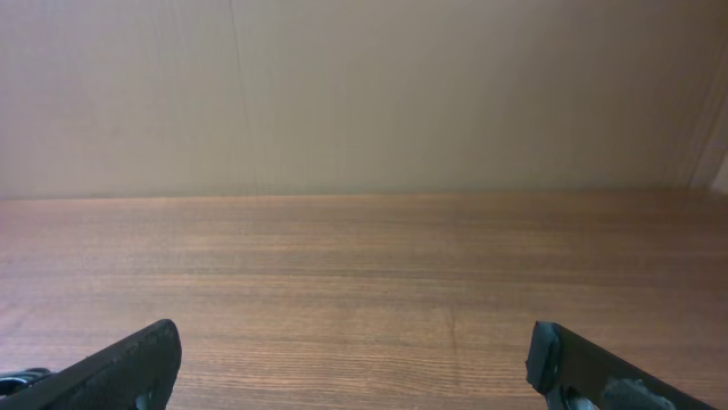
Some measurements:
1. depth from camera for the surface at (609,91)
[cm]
54.3 cm.
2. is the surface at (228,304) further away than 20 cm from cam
Yes
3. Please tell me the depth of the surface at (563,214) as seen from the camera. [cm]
Roughly 53.0 cm from the viewpoint.
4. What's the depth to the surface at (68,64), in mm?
Looks like 572 mm.
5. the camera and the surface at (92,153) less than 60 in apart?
Yes
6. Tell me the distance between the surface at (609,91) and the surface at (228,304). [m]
The distance is about 0.598 m.
